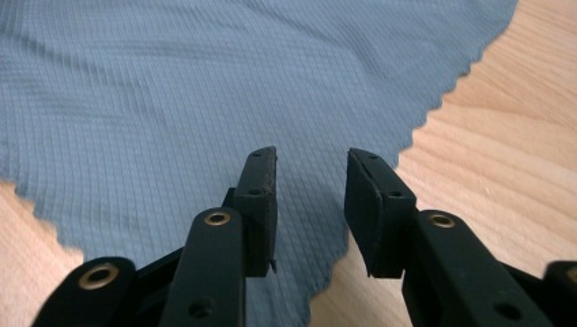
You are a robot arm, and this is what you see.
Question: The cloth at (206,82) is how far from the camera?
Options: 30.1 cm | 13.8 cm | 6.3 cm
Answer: 13.8 cm

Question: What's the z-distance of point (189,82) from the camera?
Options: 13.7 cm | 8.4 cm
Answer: 13.7 cm

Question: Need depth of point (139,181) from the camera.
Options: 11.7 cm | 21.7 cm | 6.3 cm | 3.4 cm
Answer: 11.7 cm

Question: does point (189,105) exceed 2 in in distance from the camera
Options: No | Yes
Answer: Yes

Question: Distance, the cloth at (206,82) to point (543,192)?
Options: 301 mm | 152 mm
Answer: 152 mm

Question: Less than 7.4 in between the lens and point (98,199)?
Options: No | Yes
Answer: Yes

